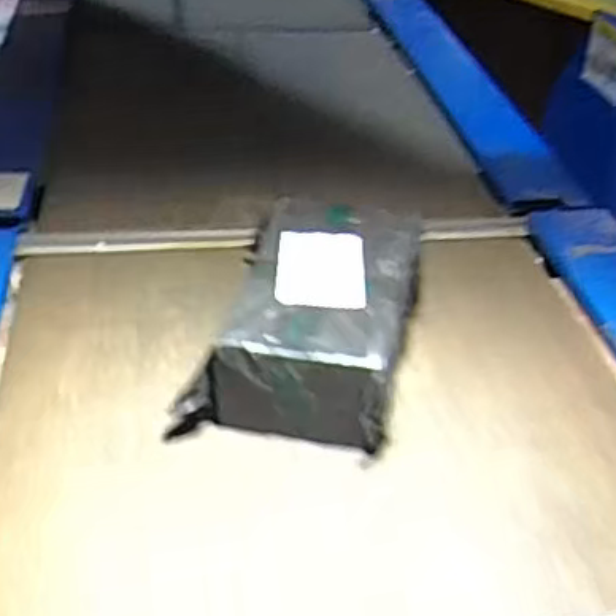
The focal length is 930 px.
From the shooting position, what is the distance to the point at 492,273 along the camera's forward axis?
113.3 cm

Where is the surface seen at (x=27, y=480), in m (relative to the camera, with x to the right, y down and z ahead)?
(-0.238, 0.147, 0.788)

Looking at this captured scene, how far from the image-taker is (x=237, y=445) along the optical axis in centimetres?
83.2

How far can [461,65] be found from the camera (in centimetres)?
163.4

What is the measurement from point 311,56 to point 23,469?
122.2 cm

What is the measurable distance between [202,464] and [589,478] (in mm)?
341

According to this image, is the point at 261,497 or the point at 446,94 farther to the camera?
the point at 446,94

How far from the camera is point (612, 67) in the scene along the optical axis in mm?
1996

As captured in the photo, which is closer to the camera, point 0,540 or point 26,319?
point 0,540

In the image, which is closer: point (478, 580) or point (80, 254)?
point (478, 580)

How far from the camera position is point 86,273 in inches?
42.34

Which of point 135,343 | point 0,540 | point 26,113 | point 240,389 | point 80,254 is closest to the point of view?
point 0,540

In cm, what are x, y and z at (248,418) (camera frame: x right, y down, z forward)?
(-5.3, 9.9, 82.8)

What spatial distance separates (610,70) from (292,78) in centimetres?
74.6

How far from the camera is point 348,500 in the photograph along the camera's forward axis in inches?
31.73

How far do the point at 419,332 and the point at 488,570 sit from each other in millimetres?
319

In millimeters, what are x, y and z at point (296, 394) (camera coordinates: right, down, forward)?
(-10, 75, 801)

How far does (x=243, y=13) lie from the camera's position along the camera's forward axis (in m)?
2.001

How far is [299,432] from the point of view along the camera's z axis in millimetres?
819

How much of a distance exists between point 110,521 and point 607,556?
406mm

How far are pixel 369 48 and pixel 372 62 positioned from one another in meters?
0.074

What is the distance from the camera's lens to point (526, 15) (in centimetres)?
251.2

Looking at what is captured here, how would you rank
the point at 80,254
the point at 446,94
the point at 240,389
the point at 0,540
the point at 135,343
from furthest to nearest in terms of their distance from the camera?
the point at 446,94 > the point at 80,254 > the point at 135,343 > the point at 240,389 > the point at 0,540
